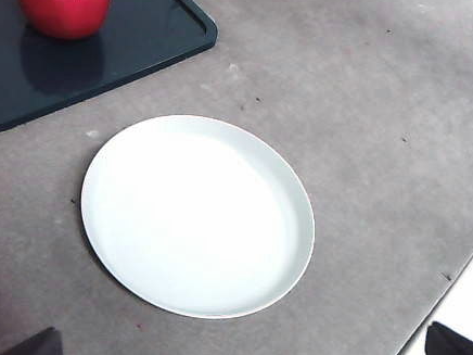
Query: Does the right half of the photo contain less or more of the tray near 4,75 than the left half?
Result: less
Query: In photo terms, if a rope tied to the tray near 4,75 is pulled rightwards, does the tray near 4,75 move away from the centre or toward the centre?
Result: toward the centre
